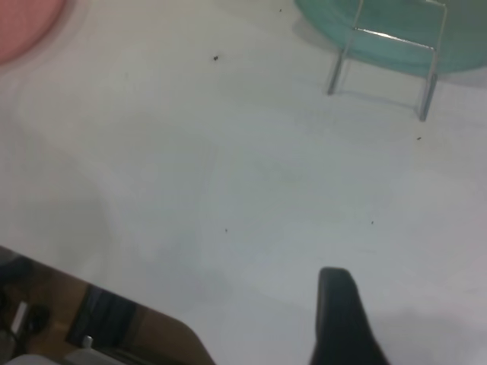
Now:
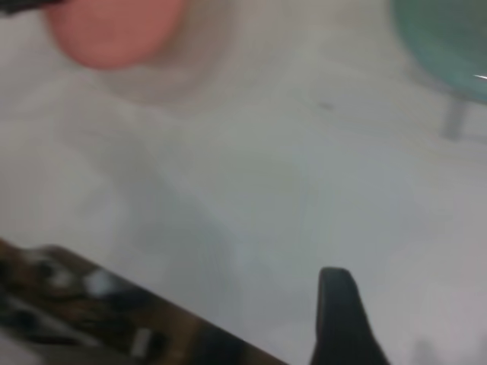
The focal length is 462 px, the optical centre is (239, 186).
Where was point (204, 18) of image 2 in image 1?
out of view
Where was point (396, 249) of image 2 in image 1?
[283, 203]
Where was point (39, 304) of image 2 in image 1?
out of view
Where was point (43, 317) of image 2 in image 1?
out of view
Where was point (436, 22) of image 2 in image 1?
out of view
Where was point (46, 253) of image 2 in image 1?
out of view
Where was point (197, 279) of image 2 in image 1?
[82, 246]
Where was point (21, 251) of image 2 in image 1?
out of view
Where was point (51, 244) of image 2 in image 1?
out of view
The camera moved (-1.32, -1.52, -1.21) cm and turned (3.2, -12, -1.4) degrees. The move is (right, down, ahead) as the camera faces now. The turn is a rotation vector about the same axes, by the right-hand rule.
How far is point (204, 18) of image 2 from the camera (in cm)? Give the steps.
Same point in image 1: out of view, so can't triangulate
Estimated depth ≈ 57.6 cm
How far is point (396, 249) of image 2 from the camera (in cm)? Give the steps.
Same point in image 1: (283, 203)
Lens distortion: small
Corrected for the turn = (283, 203) rotated by (-3.2, 12, 1.4) degrees = (384, 233)
Parallax in y = 233 − 249 = -16 px
Pixels from centre = 233 − 186 = 47 px
Depth = (focal length × move down − pixels from centre × move ahead) ÷ parallax = (462 × (-1.52) − 47 × (-1.21)) ÷ (-16) = (-702.24 − (-56.87)) ÷ (-16) = -645.37 ÷ (-16) = 40.3 cm
